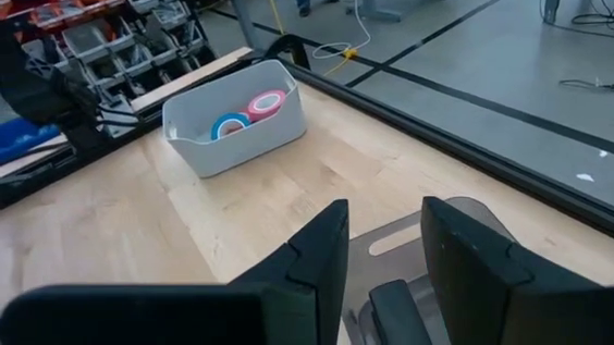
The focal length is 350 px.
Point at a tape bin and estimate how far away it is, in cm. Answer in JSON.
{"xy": [194, 109], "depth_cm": 57.3}
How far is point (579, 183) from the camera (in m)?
1.391
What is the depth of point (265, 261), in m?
0.066
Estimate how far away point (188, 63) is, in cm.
220.5
